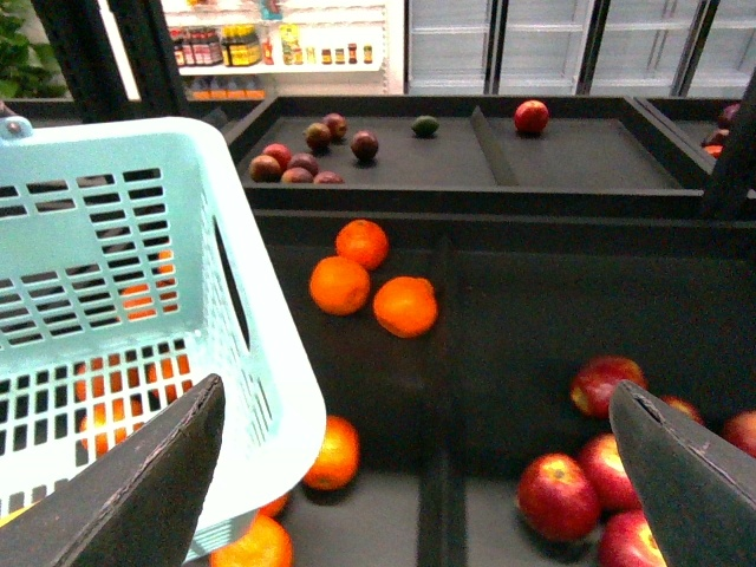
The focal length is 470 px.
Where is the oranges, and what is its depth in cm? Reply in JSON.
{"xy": [360, 285], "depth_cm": 70.5}
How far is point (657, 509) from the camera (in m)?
0.09
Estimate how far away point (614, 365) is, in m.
0.58
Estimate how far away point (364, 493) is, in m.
0.51
